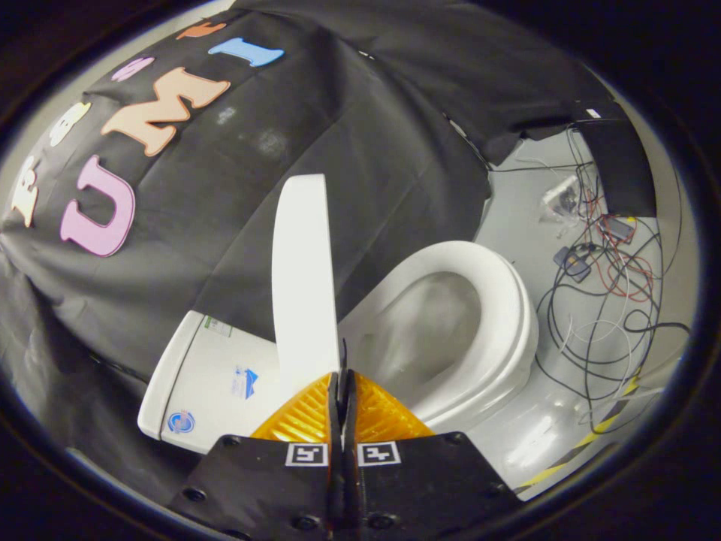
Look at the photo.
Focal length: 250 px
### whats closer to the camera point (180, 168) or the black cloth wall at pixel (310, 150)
point (180, 168)

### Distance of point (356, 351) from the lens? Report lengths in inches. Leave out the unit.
19

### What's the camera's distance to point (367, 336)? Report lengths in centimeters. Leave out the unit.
49

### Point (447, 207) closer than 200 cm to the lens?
Yes.

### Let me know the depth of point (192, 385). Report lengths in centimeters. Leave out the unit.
30

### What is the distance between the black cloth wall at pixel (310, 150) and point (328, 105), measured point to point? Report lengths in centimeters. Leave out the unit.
22

